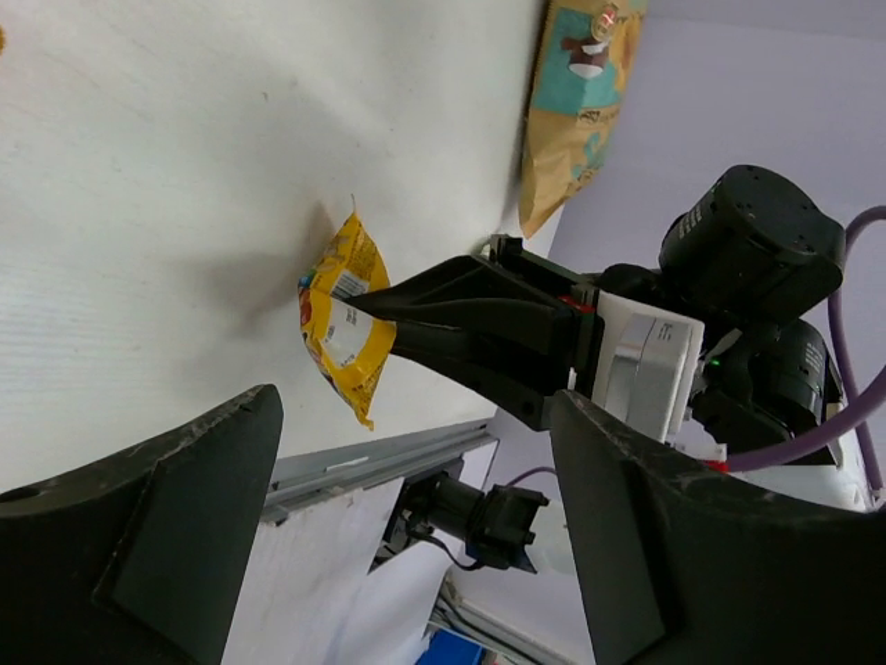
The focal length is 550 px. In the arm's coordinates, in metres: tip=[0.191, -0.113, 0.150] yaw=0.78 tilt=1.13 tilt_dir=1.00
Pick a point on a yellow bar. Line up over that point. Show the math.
Yellow bar: at (344, 326)
Going straight down, the gripper lands at: (84, 281)
Gap right in the picture ≈ 0.071 m
Gap up in the picture ≈ -0.051 m
Picture right, in the arm's axes = (cos(yaw), sin(yaw)) = (cos(0.78), sin(0.78)) = (0.711, 0.703)
Picture up, in the arm's axes = (-sin(yaw), cos(yaw)) = (-0.703, 0.711)
Move = gap right × picture right + gap up × picture up = 0.071 × (0.711, 0.703) + (-0.051) × (-0.703, 0.711) = (0.086, 0.014) m
New position = tip + move = (0.191, -0.113) + (0.086, 0.014) = (0.277, -0.099) m
Length of the move = √(0.086² + 0.014²) = 0.087 m
Already lined up (within 0.02 m)? 0.087 ≥ 0.02, so no
